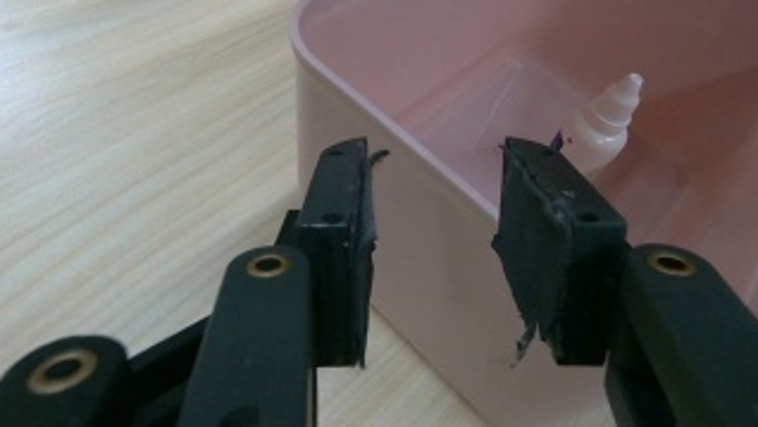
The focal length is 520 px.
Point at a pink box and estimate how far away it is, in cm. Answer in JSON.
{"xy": [463, 39], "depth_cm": 28.9}
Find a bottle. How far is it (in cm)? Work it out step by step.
Position in the image: (589, 139)
Endpoints: (589, 105), (626, 142)
Span in the image = sqrt((626 - 589)^2 + (142 - 105)^2) = 52 px
True span: about 2.6 cm
Distance = focal length * true span / span in the image = 520 * 2.6 / 52 = 26.0 cm
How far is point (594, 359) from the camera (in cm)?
7.6
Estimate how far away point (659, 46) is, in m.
0.290
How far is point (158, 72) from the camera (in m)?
0.303
